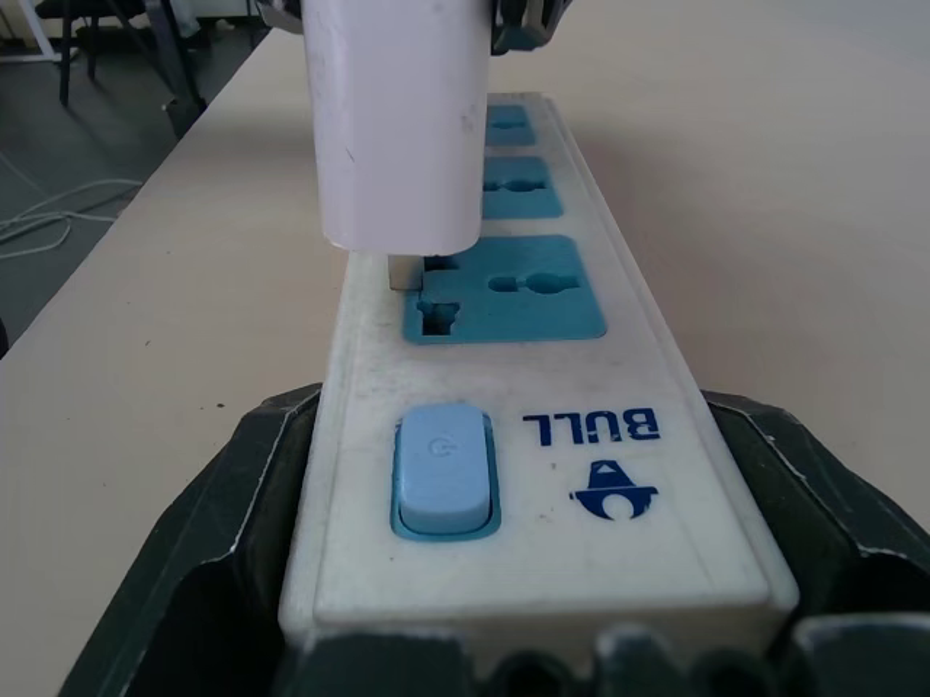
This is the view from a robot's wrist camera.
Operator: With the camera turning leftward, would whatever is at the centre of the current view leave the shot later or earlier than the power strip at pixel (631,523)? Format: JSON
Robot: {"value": "later"}
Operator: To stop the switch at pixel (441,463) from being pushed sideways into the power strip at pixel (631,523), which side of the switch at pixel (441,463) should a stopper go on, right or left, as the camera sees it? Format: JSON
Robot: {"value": "right"}
